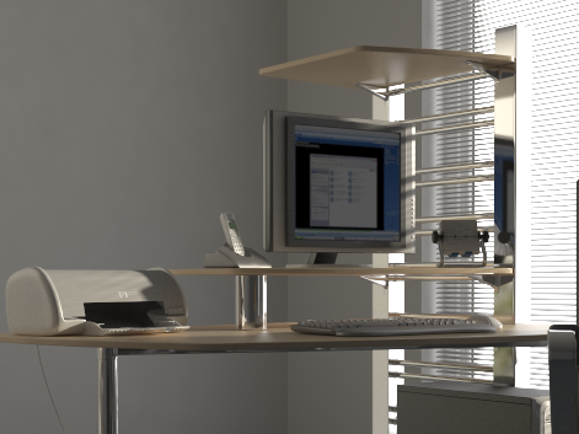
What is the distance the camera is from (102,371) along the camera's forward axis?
237 centimetres

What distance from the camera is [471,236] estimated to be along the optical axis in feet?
10.3

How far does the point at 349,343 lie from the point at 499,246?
1006 millimetres

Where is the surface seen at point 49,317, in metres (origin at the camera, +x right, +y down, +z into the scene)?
(-0.54, 0.23, 2.42)

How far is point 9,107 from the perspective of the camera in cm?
415

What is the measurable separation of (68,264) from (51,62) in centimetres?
80

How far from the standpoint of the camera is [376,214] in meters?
3.12

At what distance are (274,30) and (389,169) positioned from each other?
2102 millimetres

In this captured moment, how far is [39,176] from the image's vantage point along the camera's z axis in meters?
4.23

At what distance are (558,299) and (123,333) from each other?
211 centimetres

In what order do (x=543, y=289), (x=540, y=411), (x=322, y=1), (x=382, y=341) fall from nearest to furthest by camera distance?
1. (x=382, y=341)
2. (x=540, y=411)
3. (x=543, y=289)
4. (x=322, y=1)

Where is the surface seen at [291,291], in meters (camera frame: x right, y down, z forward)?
(0.01, 0.35, 5.06)

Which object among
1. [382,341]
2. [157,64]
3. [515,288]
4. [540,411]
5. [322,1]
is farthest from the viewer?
[322,1]

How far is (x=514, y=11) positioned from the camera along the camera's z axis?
431 cm

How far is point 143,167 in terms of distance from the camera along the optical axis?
15.0 feet

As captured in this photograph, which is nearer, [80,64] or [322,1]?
[80,64]

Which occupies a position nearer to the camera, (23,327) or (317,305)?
(23,327)

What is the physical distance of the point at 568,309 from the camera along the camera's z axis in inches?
161

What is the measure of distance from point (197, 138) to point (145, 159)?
30 cm

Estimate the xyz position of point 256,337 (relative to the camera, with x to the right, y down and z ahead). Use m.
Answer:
(-0.07, 0.27, 2.40)

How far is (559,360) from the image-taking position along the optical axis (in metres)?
1.68

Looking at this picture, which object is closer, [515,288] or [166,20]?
[515,288]

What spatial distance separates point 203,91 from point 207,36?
243 millimetres
